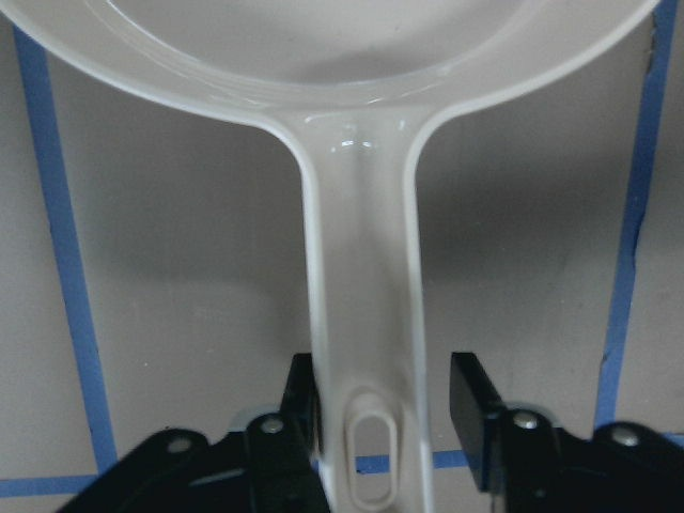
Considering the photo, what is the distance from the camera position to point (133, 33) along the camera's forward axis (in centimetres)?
17.1

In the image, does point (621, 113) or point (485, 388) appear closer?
point (485, 388)

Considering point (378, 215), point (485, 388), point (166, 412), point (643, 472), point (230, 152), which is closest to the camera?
point (643, 472)

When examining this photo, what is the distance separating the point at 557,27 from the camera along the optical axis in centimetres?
17.4

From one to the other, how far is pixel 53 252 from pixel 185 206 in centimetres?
5.6

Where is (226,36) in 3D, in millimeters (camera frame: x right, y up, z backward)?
(-45, 78, -178)

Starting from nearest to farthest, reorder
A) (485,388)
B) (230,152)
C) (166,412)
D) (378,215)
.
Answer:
(485,388)
(378,215)
(230,152)
(166,412)

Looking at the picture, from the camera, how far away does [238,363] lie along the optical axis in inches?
8.62

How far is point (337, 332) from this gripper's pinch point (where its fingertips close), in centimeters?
2.3

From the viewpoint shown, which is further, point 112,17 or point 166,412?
point 166,412

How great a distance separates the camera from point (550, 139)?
203mm

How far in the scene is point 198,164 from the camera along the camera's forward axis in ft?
0.638

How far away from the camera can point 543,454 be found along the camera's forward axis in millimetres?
96

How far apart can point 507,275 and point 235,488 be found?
0.155 metres

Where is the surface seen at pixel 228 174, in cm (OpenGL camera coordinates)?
(-4.8, 3.2, -19.7)

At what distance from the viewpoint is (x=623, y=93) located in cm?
20.0

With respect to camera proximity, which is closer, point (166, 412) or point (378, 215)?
point (378, 215)

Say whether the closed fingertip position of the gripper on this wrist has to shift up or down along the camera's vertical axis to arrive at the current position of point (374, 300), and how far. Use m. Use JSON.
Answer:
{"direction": "up", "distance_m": 0.025}

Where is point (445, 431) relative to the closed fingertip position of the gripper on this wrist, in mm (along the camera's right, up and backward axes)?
(33, -44, -76)

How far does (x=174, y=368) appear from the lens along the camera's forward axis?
0.712ft

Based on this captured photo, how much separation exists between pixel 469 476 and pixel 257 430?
172mm

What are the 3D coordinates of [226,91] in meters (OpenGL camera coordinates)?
(-0.044, 0.057, -0.174)

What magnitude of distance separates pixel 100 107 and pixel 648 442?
0.199 m

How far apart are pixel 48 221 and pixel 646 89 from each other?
24.4 centimetres

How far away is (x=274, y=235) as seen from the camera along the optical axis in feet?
0.672

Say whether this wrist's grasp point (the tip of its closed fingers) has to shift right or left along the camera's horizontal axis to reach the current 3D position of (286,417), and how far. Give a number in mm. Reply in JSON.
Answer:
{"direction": "left", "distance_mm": 26}

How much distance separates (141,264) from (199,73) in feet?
0.262
